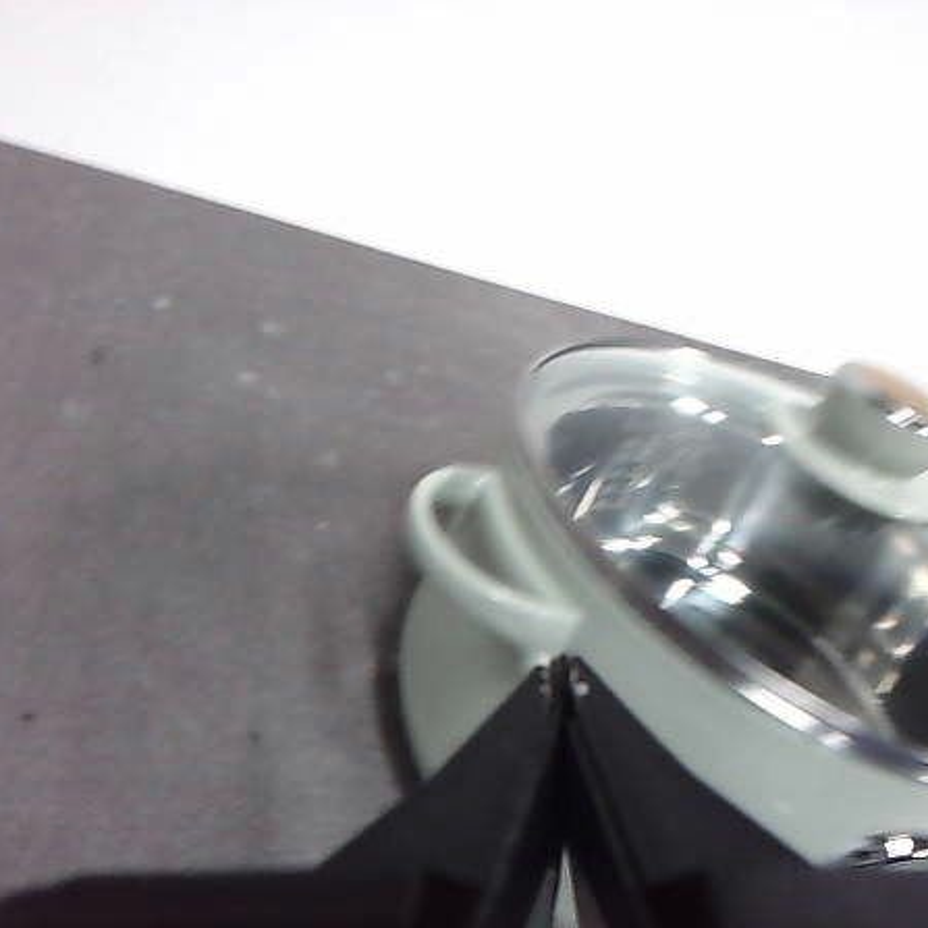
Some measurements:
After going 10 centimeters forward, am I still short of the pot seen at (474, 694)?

yep

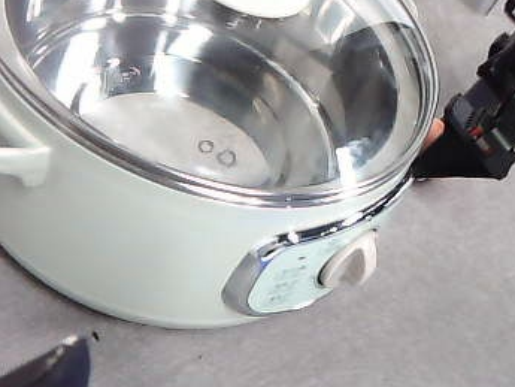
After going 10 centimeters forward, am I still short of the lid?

yep

